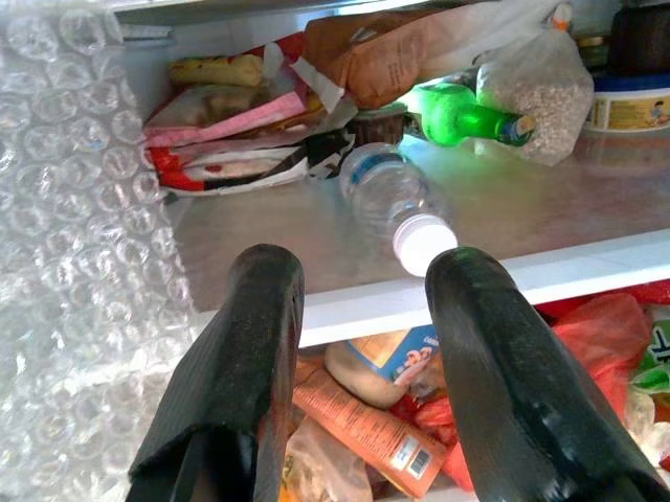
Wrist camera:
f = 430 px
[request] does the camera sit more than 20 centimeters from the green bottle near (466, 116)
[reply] yes
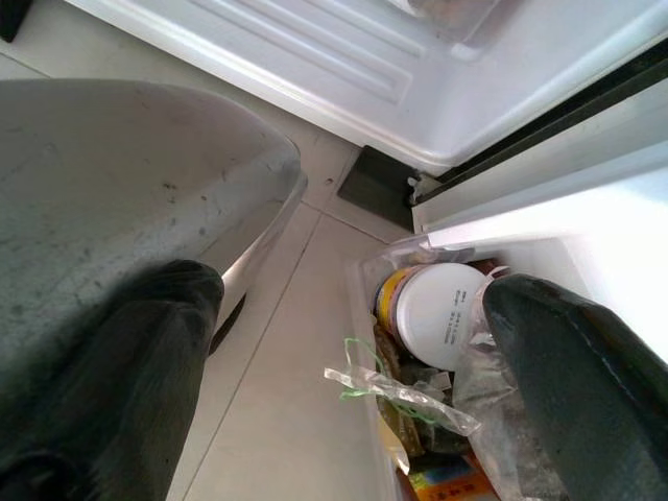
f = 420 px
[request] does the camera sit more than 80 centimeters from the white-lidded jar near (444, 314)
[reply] no
